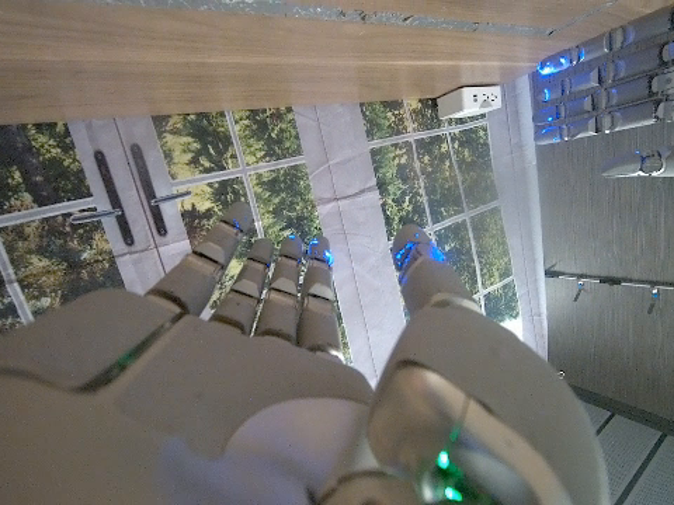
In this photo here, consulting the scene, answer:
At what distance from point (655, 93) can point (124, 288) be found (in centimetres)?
64.0

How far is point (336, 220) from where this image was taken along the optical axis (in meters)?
0.609

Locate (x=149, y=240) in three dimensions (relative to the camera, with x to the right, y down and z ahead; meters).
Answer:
(-0.277, -0.016, 0.454)

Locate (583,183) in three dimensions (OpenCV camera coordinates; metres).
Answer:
(1.220, -0.317, 1.623)

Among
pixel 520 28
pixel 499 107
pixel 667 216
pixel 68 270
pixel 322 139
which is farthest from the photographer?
pixel 667 216

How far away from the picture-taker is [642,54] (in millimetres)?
305

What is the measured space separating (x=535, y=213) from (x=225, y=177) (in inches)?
33.44

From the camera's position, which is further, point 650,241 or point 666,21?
point 650,241

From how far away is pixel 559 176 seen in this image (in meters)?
1.697

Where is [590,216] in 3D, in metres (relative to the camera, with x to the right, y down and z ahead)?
(1.268, -0.164, 1.634)

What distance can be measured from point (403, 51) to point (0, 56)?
1.348 ft

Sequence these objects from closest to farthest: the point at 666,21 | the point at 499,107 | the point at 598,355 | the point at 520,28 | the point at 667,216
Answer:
1. the point at 666,21
2. the point at 520,28
3. the point at 499,107
4. the point at 667,216
5. the point at 598,355

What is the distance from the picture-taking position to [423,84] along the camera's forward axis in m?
0.612

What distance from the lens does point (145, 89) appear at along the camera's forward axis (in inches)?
14.28

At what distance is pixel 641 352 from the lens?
158.2cm

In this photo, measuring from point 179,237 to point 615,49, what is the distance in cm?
55.6

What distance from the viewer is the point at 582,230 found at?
5.499 ft

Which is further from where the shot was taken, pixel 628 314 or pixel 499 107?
pixel 628 314

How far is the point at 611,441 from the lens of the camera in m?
1.616

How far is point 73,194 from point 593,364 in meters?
2.319

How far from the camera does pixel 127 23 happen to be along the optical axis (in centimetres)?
24.5

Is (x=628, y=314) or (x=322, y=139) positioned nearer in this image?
(x=322, y=139)

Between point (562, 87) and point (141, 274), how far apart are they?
0.580m
